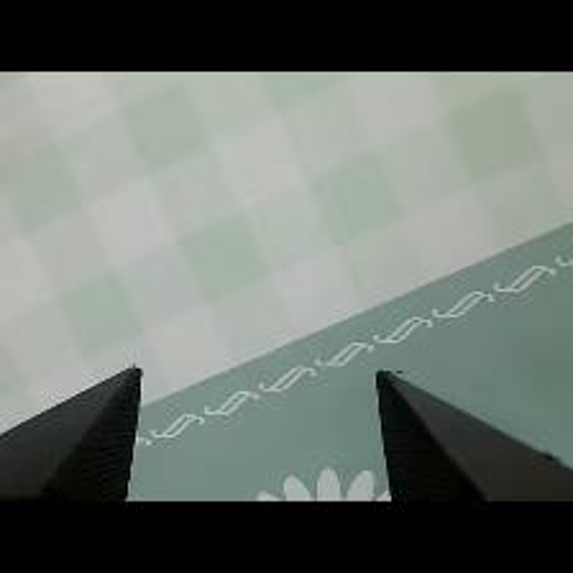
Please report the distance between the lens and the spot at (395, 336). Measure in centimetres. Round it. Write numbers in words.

thirty-four centimetres

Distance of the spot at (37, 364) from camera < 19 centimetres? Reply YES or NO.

NO

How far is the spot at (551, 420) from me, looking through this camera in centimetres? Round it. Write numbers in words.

thirty-four centimetres

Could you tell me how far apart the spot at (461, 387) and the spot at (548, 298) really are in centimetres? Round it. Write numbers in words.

seven centimetres

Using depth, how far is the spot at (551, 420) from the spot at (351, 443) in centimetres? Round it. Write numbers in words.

eleven centimetres

